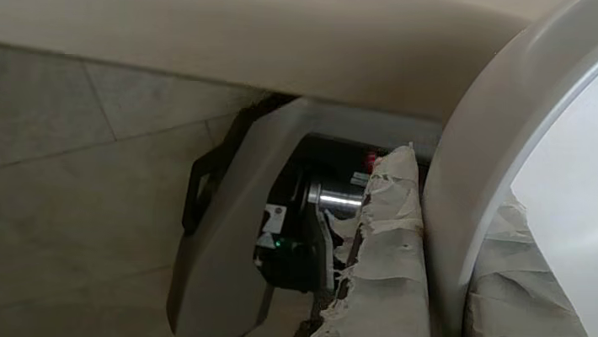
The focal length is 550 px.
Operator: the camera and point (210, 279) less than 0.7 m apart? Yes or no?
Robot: no
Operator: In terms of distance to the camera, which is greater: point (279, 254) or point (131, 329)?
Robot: In this photo, of point (279, 254) and point (131, 329), the more distant one is point (131, 329).
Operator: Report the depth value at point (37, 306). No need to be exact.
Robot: Seen from the camera, point (37, 306) lies at a depth of 1.4 m.
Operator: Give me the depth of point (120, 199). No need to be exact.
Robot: In this image, the depth of point (120, 199) is roughly 1.3 m.
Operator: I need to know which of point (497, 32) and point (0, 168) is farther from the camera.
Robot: Of point (497, 32) and point (0, 168), the more remote from the camera is point (0, 168).
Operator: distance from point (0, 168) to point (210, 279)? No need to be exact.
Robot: As the crow flies, point (0, 168) to point (210, 279) is 0.5 m.
